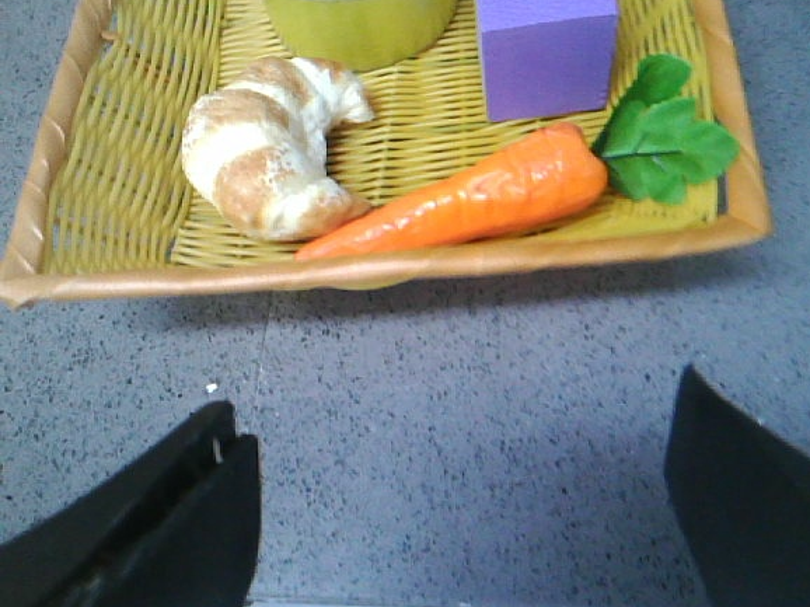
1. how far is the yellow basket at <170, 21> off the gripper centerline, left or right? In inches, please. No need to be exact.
left: 6 in
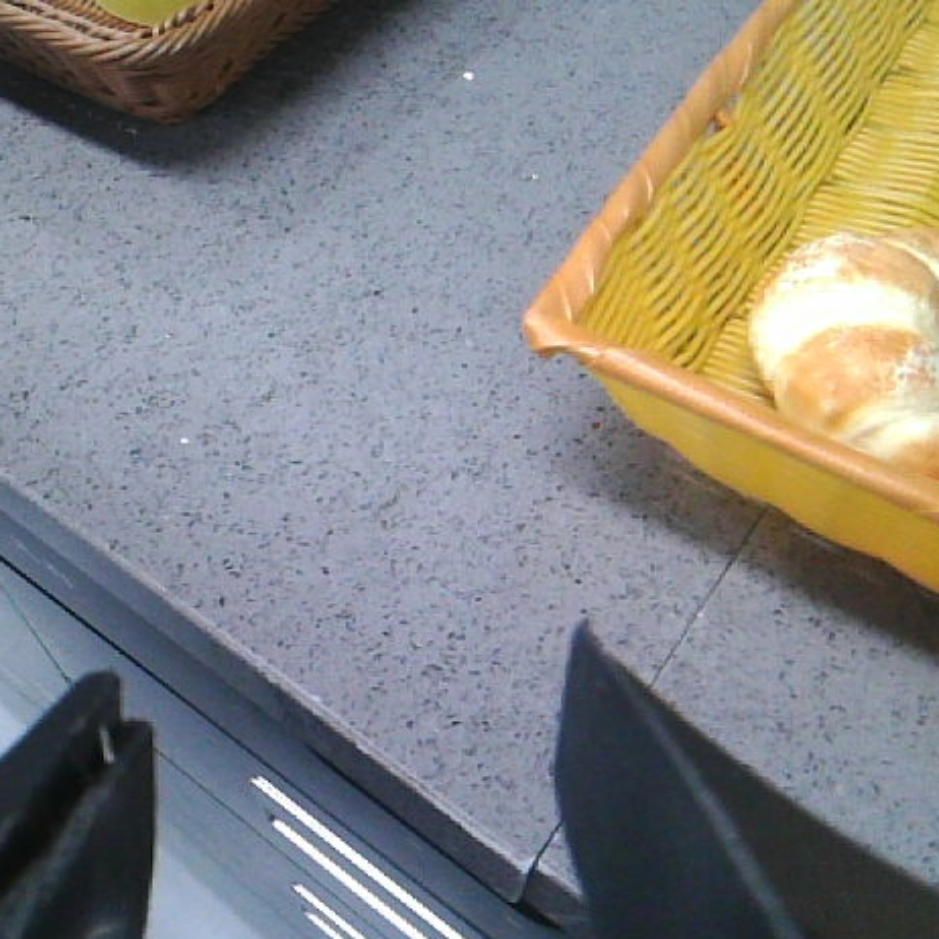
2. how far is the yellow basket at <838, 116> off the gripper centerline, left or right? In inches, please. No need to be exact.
right: 8 in
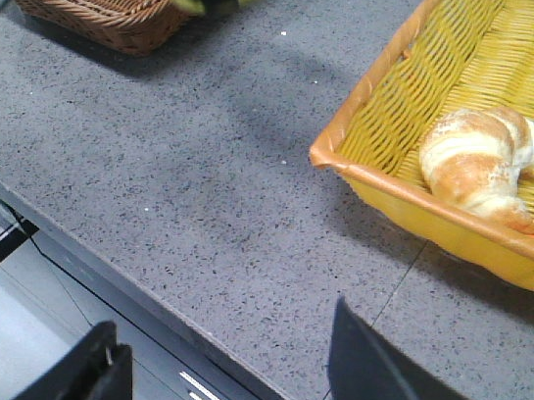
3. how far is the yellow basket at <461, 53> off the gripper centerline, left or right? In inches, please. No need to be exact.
right: 8 in
